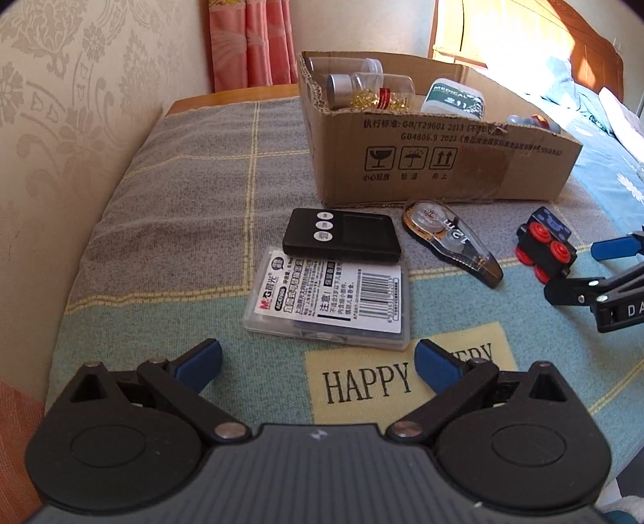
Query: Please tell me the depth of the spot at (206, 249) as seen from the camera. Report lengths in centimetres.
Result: 19.4 centimetres
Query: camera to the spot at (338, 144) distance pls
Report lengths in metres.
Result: 0.173 metres
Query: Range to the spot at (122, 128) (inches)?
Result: 10.4 inches
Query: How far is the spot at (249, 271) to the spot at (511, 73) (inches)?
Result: 60.8 inches
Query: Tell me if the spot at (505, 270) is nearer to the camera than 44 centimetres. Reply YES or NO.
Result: YES
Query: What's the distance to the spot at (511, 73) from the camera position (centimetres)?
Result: 96.1 centimetres
